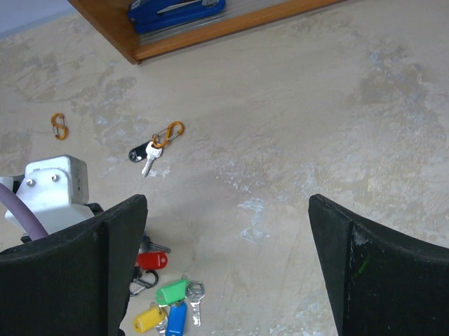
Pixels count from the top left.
the on-screen vertical direction for getting the green key at x=172, y=293 to the orange carabiner at x=169, y=131 is up
To get to the spot where the blue stapler at x=150, y=15 is, the orange carabiner at x=169, y=131 should go, by the camera's axes, 1 inch to the left, 7 inches up and 1 inch forward.
To avoid the green key at x=172, y=293, the gripper should sidestep right.
